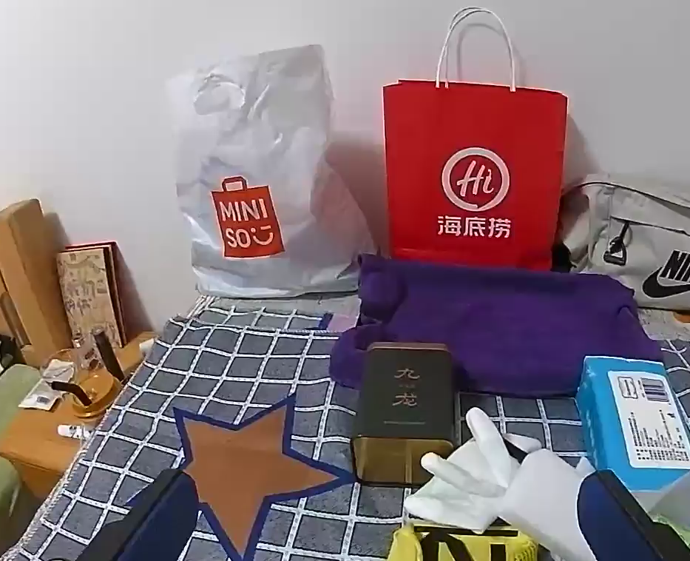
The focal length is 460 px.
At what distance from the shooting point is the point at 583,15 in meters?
0.513

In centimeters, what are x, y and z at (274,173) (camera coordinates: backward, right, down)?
(-50.4, -8.0, -12.2)

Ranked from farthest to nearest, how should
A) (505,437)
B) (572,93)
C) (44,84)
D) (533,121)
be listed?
1. (44,84)
2. (572,93)
3. (533,121)
4. (505,437)

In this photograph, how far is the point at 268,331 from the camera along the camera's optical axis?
546 millimetres

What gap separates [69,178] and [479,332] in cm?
81.0

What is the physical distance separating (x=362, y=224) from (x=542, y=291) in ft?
0.845

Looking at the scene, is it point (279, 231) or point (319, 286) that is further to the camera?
point (319, 286)

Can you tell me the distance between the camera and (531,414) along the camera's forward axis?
1.301ft

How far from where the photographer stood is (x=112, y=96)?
692 millimetres

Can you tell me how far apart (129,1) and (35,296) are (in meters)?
0.589

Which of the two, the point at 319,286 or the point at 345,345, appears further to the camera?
the point at 319,286

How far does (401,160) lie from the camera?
559 millimetres

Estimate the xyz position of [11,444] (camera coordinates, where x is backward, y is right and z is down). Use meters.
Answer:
(-0.613, -0.608, 0.260)

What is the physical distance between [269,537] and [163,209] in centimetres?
63.9

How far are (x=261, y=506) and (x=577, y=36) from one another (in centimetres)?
70.2

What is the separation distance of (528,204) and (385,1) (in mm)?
354

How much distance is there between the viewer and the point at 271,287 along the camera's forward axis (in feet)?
1.958

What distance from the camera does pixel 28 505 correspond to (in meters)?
0.648

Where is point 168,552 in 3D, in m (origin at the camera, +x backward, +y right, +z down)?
(-0.081, -0.040, 0.057)

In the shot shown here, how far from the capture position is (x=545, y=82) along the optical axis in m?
0.574

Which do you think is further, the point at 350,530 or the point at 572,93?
the point at 572,93

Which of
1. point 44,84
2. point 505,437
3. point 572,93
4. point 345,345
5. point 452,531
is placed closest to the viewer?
point 452,531

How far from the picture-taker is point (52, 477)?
0.594 m
